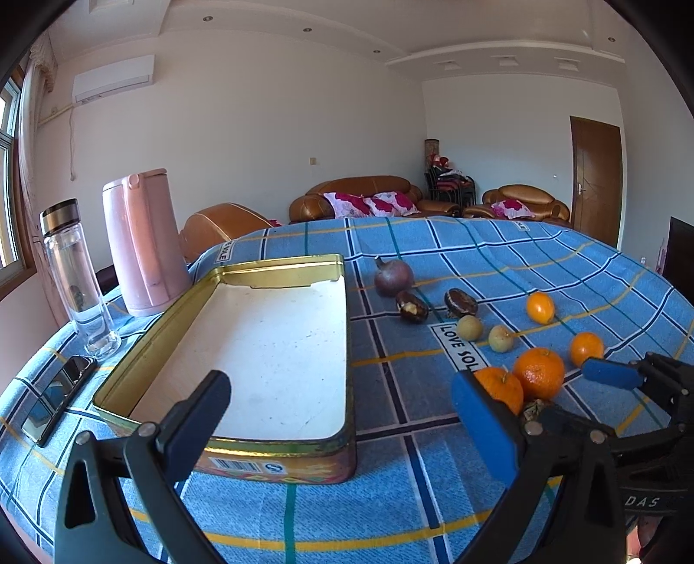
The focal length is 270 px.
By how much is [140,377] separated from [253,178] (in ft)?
8.584

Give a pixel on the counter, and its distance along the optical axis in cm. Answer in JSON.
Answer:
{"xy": [564, 269], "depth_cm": 35.4}

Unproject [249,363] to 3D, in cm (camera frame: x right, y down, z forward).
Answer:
(-8.5, 6.3, 23.6)

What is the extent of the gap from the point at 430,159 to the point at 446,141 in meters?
0.541

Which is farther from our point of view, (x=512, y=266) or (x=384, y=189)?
(x=384, y=189)

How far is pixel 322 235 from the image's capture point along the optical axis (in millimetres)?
473

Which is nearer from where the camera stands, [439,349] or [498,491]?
[498,491]

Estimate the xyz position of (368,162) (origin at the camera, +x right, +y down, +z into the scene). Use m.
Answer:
(0.394, -1.810, 3.257)

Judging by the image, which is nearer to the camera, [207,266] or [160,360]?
[160,360]

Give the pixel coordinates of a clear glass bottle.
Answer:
(80,278)

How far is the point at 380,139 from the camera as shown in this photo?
10.765 ft

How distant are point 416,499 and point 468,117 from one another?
15.843ft

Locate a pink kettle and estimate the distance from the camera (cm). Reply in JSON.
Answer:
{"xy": [143, 243], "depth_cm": 27.7}

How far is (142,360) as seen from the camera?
0.645 ft

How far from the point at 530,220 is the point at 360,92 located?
2810 millimetres

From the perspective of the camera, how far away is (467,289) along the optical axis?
0.340 metres

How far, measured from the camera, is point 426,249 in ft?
1.442

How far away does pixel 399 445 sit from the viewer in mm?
152

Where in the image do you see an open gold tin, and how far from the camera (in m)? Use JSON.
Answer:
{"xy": [278, 264], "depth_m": 0.371}

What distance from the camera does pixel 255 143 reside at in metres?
2.262

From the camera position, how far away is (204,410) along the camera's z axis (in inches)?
3.14

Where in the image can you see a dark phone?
[59, 397]
